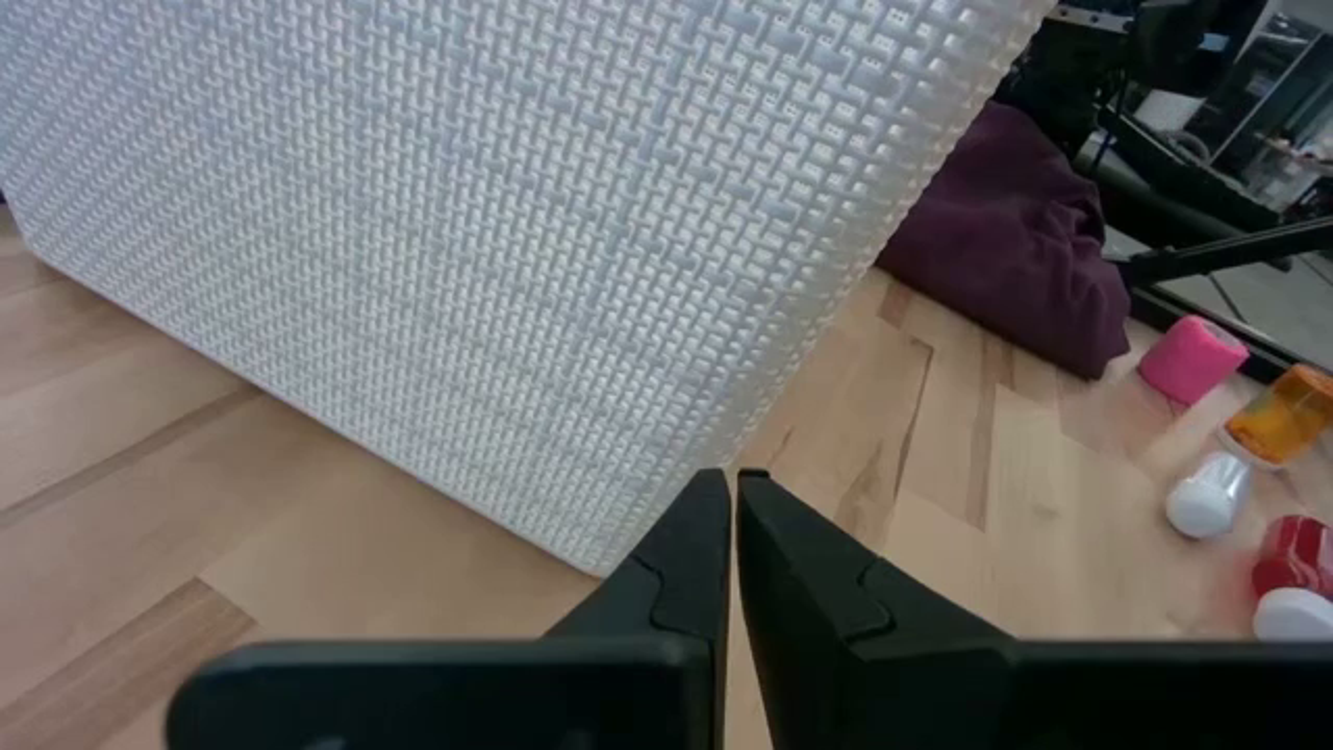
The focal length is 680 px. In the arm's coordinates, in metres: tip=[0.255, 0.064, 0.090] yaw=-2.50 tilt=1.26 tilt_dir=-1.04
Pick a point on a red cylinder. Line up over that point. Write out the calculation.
Red cylinder: at (1294, 565)
Spot straight below the gripper: (600, 729)
Error right in the image ~ 0.291 m
Error up in the image ~ 0.099 m
Image right, in the arm's axes = (cos(yaw), sin(yaw)) = (cos(-2.50), sin(-2.50)) = (-0.801, -0.598)
Image up, in the arm's axes = (-sin(yaw), cos(yaw)) = (0.598, -0.801)
Move = error right * image right + error up * image up = 0.291 * (-0.801, -0.598) + 0.099 * (0.598, -0.801) = (-0.174, -0.253) m
Goal = tip + move = (0.255, 0.064) + (-0.174, -0.253) = (0.081, -0.189) m
Length of the move = sqrt((-0.174)**2 + (-0.253)**2) = 0.307 m
Already lined up (within 0.02 m)? 0.307 >= 0.02, so no
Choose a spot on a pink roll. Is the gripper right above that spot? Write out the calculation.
Pink roll: at (1196, 355)
Spot straight below the gripper: (600, 729)
Error right in the image ~ 0.345 m
Error up in the image ~ 0.255 m
Image right, in the arm's axes = (cos(yaw), sin(yaw)) = (cos(-2.50), sin(-2.50)) = (-0.801, -0.598)
Image up, in the arm's axes = (-sin(yaw), cos(yaw)) = (0.598, -0.801)
Move = error right * image right + error up * image up = 0.345 * (-0.801, -0.598) + 0.255 * (0.598, -0.801) = (-0.124, -0.411) m
Goal = tip + move = (0.255, 0.064) + (-0.124, -0.411) = (0.131, -0.347) m
Length of the move = sqrt((-0.124)**2 + (-0.411)**2) = 0.429 m
Lined up (within 0.02 m)? 0.429 >= 0.02, so no
